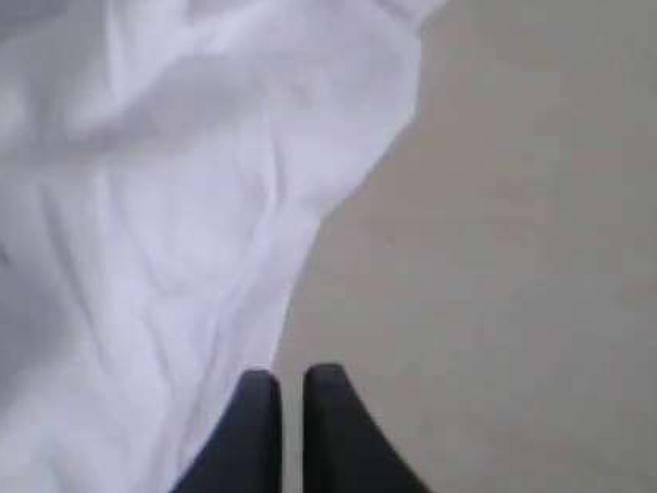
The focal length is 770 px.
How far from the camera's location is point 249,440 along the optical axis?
9.2cm

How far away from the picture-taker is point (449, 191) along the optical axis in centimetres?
20.9

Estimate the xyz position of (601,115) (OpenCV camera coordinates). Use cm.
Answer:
(7.2, -3.5, 21.0)

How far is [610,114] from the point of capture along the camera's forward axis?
0.690ft

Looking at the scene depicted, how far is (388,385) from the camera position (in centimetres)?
20.3

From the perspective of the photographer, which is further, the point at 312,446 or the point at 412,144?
the point at 412,144

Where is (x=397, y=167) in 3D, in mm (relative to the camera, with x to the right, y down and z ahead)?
(19, -21, 210)

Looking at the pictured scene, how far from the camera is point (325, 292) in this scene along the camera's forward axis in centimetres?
20.6

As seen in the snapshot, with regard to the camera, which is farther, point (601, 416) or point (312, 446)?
point (601, 416)

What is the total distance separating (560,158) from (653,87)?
0.103 feet

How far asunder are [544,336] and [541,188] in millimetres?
39

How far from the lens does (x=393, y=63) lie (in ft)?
0.69

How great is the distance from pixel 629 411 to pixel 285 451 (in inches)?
5.11

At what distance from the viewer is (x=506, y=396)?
0.659ft

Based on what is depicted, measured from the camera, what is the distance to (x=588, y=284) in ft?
0.67

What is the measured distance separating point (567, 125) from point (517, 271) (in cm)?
4.2

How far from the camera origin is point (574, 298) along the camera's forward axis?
0.668ft

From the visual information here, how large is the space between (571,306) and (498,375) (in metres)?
0.03

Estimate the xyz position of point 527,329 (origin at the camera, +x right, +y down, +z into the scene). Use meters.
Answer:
(0.051, 0.021, 0.203)

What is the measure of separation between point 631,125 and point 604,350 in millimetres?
60

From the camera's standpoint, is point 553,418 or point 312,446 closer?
point 312,446
